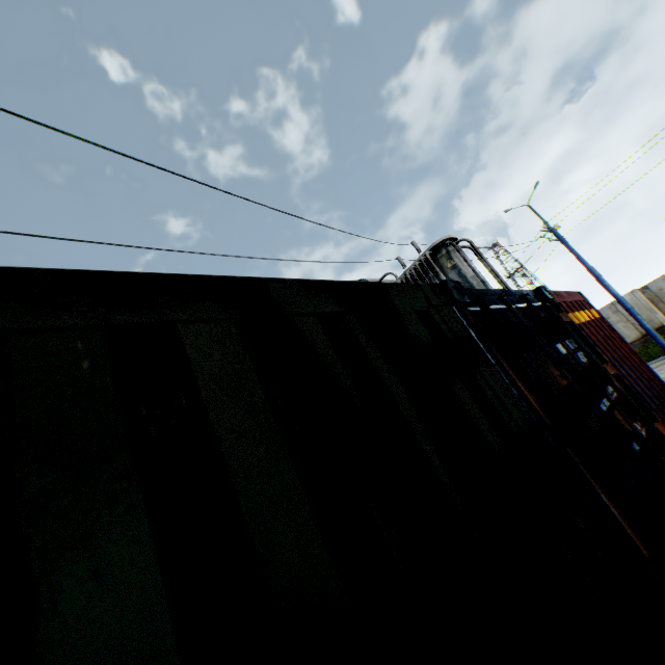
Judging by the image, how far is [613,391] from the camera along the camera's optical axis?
3.31 metres

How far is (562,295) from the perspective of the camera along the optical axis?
15.8ft

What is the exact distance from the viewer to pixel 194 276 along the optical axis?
1107mm

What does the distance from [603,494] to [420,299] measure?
55.3 inches

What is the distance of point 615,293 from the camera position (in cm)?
1570

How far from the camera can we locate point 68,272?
0.87 meters

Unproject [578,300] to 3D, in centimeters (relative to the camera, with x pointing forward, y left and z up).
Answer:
(534, -395, 51)

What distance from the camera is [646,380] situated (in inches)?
183

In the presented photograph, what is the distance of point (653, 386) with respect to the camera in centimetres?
469

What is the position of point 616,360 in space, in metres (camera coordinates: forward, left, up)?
(4.33, -3.70, -0.36)

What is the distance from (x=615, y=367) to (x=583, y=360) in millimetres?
1143

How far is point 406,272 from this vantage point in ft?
32.6

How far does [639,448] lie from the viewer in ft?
8.96

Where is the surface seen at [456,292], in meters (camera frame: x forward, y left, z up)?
(2.25, -0.84, 0.27)
